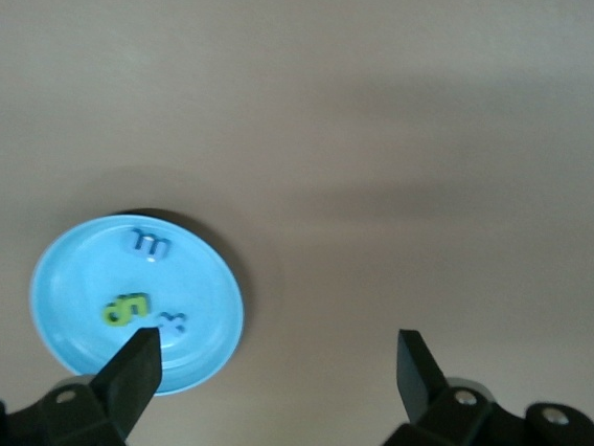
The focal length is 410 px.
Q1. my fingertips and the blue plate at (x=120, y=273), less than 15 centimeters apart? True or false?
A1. False

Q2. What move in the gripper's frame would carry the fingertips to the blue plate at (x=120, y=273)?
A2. Left 17.2 centimeters, down 3.2 centimeters, forward 23.3 centimeters

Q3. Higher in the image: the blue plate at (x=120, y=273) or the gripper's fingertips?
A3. The blue plate at (x=120, y=273)

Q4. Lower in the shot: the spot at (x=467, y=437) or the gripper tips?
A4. The spot at (x=467, y=437)

